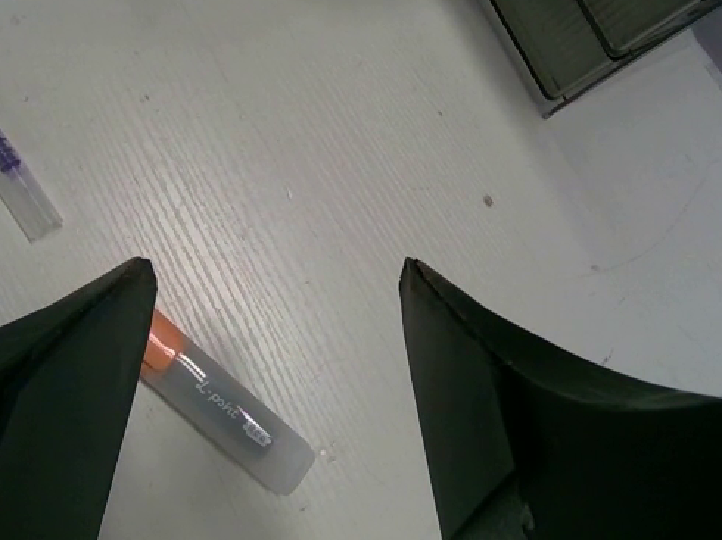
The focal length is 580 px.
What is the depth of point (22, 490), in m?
0.081
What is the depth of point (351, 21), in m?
0.324
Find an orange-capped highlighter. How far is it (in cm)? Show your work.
Pixel: (177, 370)
Endpoints: (199, 428), (238, 384)
Size in the image = sqrt((238 - 199)^2 + (428 - 384)^2) = 59 px
Real size: about 2.3 cm
Depth = focal length * real size / size in the image = 580 * 2.3 / 59 = 22.6 cm
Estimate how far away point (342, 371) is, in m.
0.267
